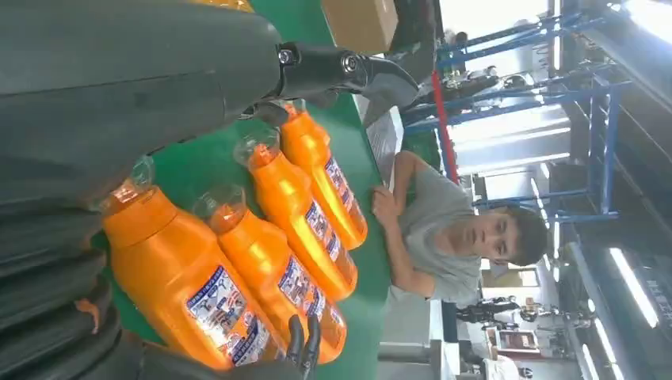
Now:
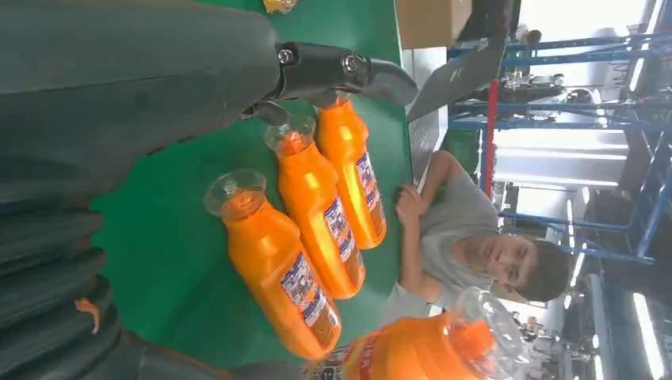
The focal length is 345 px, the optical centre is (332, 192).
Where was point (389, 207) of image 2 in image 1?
[366, 210]
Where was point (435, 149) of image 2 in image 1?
[396, 151]
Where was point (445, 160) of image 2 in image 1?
[408, 158]
